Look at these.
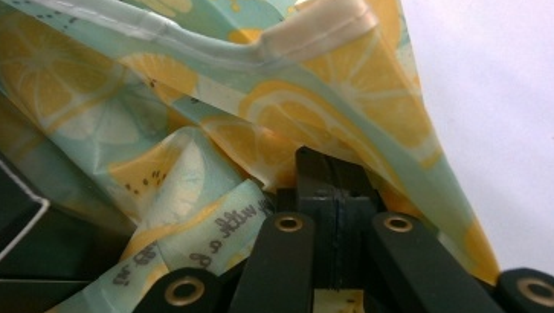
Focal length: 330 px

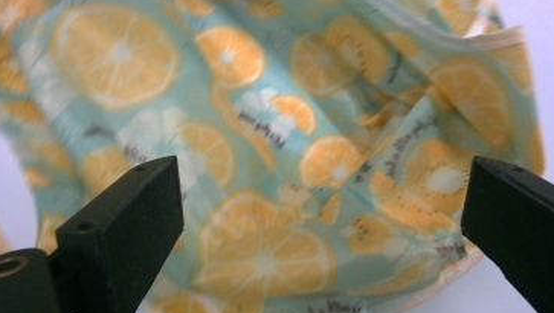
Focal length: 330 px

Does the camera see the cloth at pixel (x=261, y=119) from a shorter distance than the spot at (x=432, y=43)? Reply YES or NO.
NO

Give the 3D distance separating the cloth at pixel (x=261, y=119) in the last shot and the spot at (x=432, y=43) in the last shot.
4 inches

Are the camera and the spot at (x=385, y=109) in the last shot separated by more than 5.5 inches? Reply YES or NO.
YES

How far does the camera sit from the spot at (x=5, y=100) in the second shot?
7 inches

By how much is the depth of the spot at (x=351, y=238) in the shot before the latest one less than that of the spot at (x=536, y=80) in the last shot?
7 inches

